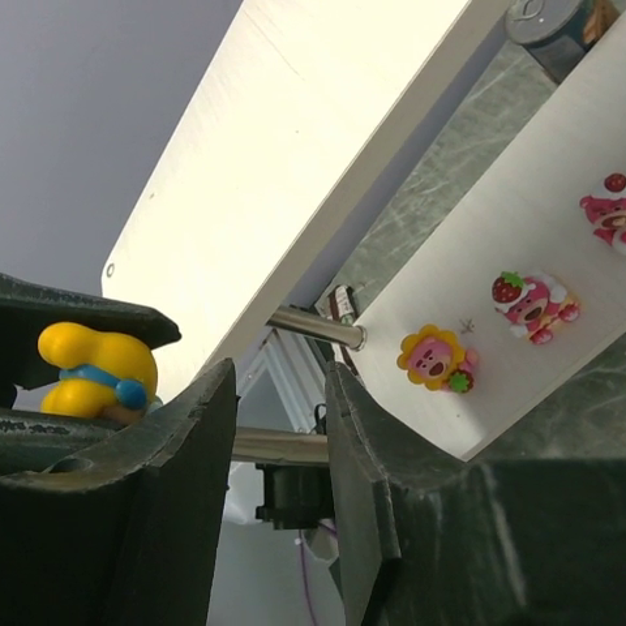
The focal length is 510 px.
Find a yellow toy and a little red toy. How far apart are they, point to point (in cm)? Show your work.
Yellow toy: pixel (110, 371), depth ≈ 13.3 cm
Little red toy: pixel (625, 218), depth ≈ 34.6 cm
Offset in the image plane ≈ 28.4 cm
Depth offset = 34.6 - 13.3 = 21.3 cm
Distance = √(offset in the image plane² + depth offset²) = √(28.4² + 21.3²) = 35.5 cm
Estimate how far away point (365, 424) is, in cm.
9.5
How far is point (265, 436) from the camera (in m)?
0.363
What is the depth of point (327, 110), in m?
0.224
